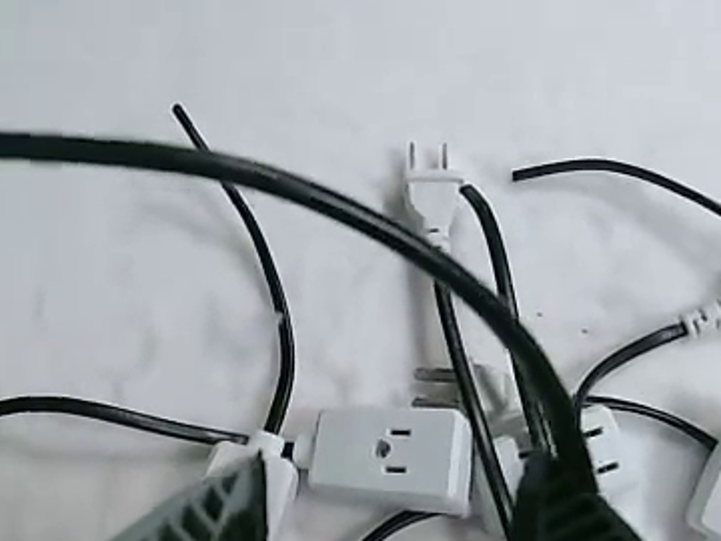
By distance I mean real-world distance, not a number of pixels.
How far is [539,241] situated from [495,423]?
3.03 inches

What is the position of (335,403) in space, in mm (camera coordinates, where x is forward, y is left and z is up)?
(312, 9, -46)

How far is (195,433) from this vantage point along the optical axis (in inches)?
11.83

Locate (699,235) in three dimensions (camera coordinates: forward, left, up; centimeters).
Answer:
(34.5, -12.6, 1.3)

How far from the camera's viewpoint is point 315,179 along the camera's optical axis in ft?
1.143

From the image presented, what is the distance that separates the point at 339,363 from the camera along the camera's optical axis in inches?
12.51

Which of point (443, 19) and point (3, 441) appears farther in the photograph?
point (443, 19)

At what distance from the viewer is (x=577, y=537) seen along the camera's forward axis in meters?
0.107

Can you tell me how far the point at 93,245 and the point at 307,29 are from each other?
12.7cm

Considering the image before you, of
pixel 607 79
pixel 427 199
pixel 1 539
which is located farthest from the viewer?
pixel 607 79

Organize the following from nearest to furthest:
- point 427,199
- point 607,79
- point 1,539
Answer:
1. point 1,539
2. point 427,199
3. point 607,79

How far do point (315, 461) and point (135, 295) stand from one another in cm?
9.3

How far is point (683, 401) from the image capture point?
31.7 centimetres

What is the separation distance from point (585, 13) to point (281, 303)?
181 millimetres

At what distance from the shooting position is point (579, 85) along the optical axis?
1.217 feet

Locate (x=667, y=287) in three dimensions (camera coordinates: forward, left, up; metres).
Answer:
(0.336, -0.112, -0.006)

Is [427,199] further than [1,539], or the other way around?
[427,199]

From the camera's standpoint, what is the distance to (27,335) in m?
0.318

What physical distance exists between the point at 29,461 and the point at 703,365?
9.30 inches

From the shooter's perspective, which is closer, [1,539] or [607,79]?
[1,539]

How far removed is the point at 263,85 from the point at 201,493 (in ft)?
0.893

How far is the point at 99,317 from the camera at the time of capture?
32.2 centimetres

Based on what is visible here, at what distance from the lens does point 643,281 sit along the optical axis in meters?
0.336
